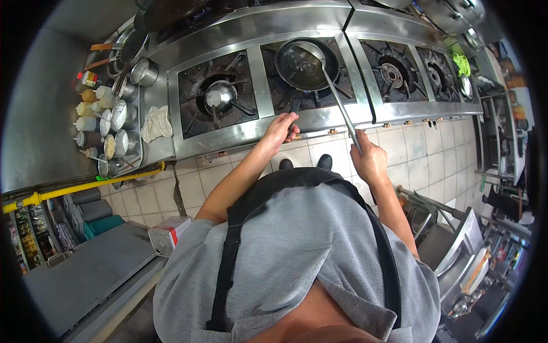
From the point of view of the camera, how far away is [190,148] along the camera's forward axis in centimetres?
60.7

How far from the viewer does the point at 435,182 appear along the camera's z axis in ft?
3.940

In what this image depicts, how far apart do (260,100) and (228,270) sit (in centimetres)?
53.5

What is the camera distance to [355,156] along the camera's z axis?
1.314ft

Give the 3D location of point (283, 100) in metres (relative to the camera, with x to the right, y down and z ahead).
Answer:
(0.031, -0.239, 0.559)

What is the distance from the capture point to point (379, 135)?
1.235m

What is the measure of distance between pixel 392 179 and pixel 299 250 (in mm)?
1473

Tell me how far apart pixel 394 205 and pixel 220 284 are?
384 mm

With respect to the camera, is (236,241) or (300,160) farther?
(300,160)

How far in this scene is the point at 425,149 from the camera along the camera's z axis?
3.996 feet

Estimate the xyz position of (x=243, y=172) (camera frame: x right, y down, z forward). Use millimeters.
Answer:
(-72, 3, 410)

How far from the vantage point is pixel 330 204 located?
10.18 inches

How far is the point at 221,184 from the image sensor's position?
0.391 m

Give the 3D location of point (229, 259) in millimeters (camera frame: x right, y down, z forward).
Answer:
(-51, 102, 181)

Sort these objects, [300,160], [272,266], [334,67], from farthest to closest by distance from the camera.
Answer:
1. [300,160]
2. [334,67]
3. [272,266]

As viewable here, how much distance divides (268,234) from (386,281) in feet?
0.525

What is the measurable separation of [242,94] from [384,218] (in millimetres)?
578

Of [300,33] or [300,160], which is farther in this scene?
[300,160]

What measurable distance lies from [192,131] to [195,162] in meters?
0.874

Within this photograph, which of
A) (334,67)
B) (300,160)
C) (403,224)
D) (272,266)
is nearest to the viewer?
(272,266)

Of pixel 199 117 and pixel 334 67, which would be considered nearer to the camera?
pixel 334 67

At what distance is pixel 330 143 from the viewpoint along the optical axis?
4.282 feet

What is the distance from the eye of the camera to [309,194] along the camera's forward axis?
0.925 feet
